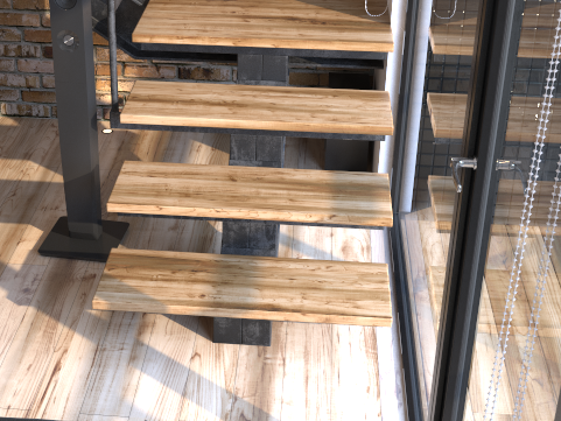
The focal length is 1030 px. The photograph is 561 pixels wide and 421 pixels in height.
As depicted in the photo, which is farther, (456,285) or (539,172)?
(456,285)

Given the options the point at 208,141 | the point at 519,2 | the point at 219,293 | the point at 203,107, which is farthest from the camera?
the point at 208,141

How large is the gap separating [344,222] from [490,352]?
1.29m

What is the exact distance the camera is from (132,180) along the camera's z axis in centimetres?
333

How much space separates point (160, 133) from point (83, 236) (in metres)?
0.98

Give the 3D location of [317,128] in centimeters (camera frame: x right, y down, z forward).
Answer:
(12, -26, 332)

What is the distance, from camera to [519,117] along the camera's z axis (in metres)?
1.75

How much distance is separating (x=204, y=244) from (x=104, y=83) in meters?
1.18

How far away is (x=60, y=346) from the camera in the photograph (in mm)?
3147

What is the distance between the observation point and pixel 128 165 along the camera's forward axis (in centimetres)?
342

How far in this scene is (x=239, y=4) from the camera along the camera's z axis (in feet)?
12.4

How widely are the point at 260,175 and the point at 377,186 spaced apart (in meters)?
0.38

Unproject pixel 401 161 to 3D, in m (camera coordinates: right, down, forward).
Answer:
(0.43, -0.17, 3.69)

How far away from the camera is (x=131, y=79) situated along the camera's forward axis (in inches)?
178

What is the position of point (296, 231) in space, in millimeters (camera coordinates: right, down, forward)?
(58, 76, 3813)

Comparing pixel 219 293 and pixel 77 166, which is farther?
pixel 77 166

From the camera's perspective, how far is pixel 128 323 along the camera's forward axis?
3.27 meters

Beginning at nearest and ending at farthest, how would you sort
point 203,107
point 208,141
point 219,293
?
point 219,293
point 203,107
point 208,141

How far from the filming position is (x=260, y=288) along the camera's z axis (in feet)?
10.3

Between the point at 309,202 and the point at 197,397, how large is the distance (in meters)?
0.70

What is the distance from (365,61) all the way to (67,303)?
1.45 m

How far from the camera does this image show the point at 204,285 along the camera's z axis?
3141 millimetres

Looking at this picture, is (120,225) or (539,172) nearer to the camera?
(539,172)
